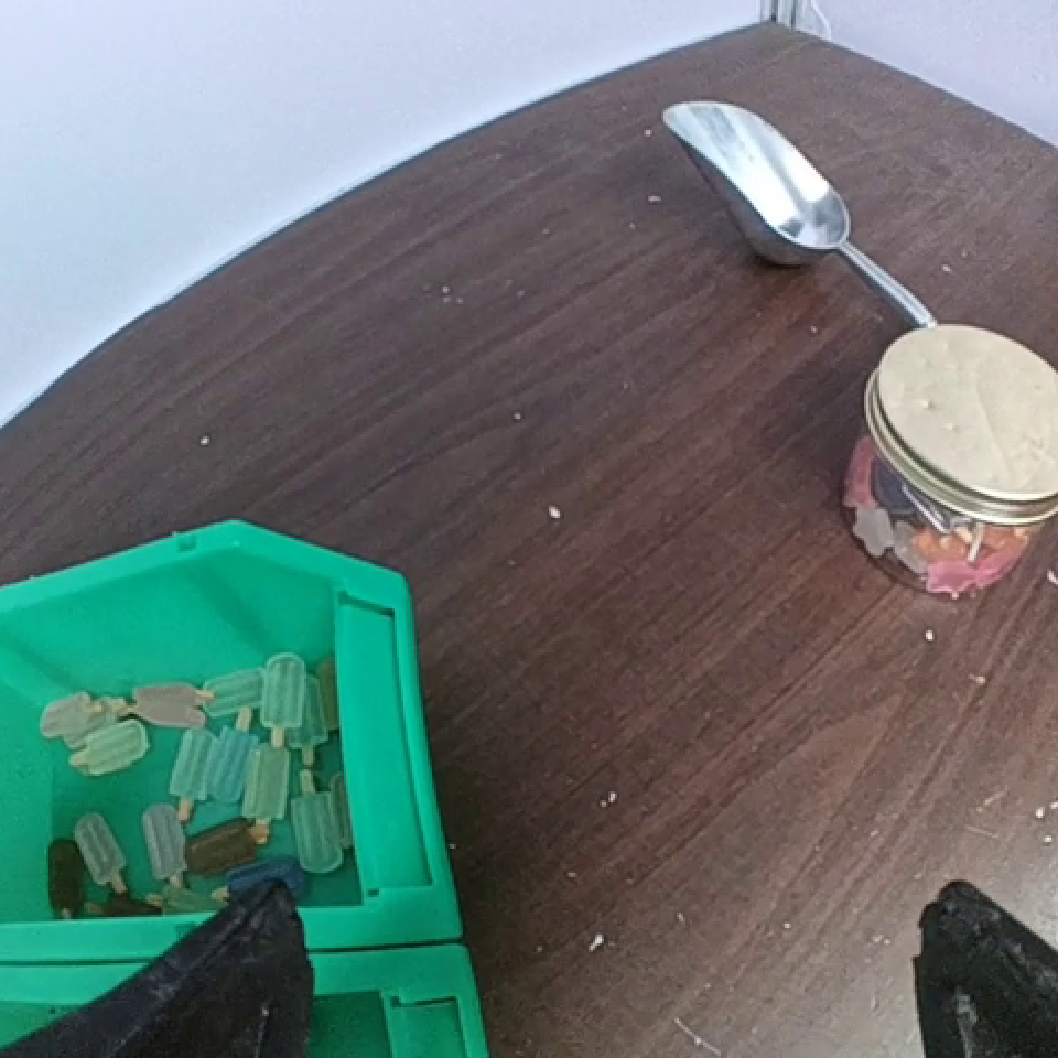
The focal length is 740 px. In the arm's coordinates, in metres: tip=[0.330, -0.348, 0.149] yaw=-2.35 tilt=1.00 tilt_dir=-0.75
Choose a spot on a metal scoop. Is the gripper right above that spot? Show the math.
Metal scoop: pixel (794, 219)
Spot straight below the gripper: (629, 958)
Error right in the image: about 0.085 m
Error up in the image: about 0.316 m
Image right, in the arm's axes = (cos(yaw), sin(yaw)) = (cos(-2.35), sin(-2.35)) = (-0.703, -0.711)
Image up, in the arm's axes = (-sin(yaw), cos(yaw)) = (0.711, -0.703)
Move = error right * image right + error up * image up = 0.085 * (-0.703, -0.711) + 0.316 * (0.711, -0.703) = (0.165, -0.283) m
Goal = tip + move = (0.330, -0.348) + (0.165, -0.283) = (0.495, -0.631) m
Length of the move = sqrt(0.165^2 + (-0.283)^2) = 0.328 m
Lined up (within 0.02 m)? 0.328 >= 0.02, so no
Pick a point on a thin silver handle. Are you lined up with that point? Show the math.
Thin silver handle: pixel (873, 274)
Spot straight below the gripper: (629, 958)
Error right in the image: about 0.122 m
Error up in the image: about 0.288 m
Image right, in the arm's axes = (cos(yaw), sin(yaw)) = (cos(-2.35), sin(-2.35)) = (-0.703, -0.711)
Image up, in the arm's axes = (-sin(yaw), cos(yaw)) = (0.711, -0.703)
Move = error right * image right + error up * image up = 0.122 * (-0.703, -0.711) + 0.288 * (0.711, -0.703) = (0.119, -0.289) m
Goal = tip + move = (0.330, -0.348) + (0.119, -0.289) = (0.449, -0.637) m
Length of the move = sqrt(0.119^2 + (-0.289)^2) = 0.313 m
Lined up (within 0.02 m)? 0.313 >= 0.02, so no
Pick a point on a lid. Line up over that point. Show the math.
Lid: pixel (970, 413)
Spot straight below the gripper: (629, 958)
Error right in the image: about 0.118 m
Error up in the image: about 0.158 m
Image right, in the arm's axes = (cos(yaw), sin(yaw)) = (cos(-2.35), sin(-2.35)) = (-0.703, -0.711)
Image up, in the arm's axes = (-sin(yaw), cos(yaw)) = (0.711, -0.703)
Move = error right * image right + error up * image up = 0.118 * (-0.703, -0.711) + 0.158 * (0.711, -0.703) = (0.029, -0.195) m
Goal = tip + move = (0.330, -0.348) + (0.029, -0.195) = (0.359, -0.543) m
Length of the move = sqrt(0.029^2 + (-0.195)^2) = 0.197 m
Lined up already (within 0.02 m)? 0.197 >= 0.02, so no
